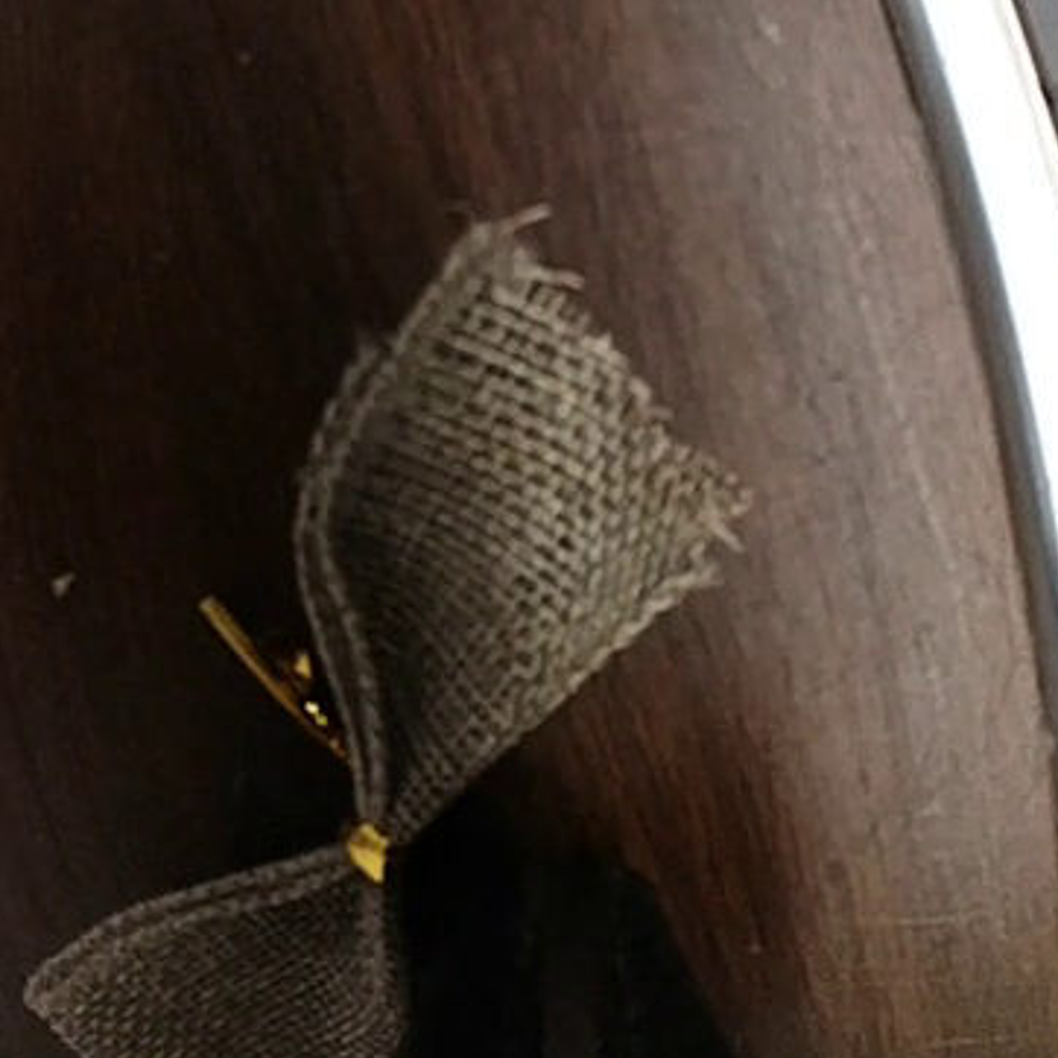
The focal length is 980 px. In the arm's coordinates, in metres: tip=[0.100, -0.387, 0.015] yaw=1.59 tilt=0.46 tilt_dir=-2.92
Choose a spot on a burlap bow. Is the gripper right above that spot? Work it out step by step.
Burlap bow: at (501, 507)
Going straight down, the gripper lands at: (579, 892)
Error right in the picture ≈ -0.007 m
Error up in the picture ≈ 0.043 m
Picture right, in the arm's axes = (cos(yaw), sin(yaw)) = (cos(1.59), sin(1.59)) = (-0.019, 1.000)
Picture up, in the arm's axes = (-sin(yaw), cos(yaw)) = (-1.000, -0.019)
Move = error right × picture right + error up × picture up = -0.007 × (-0.019, 1.000) + 0.043 × (-1.000, -0.019) = (-0.043, -0.008) m
New position = tip + move = (0.100, -0.387) + (-0.043, -0.008) = (0.057, -0.395) m
Length of the move = √((-0.043)² + (-0.008)²) = 0.044 m
Lined up (within 0.02 m)? 0.044 ≥ 0.02, so no
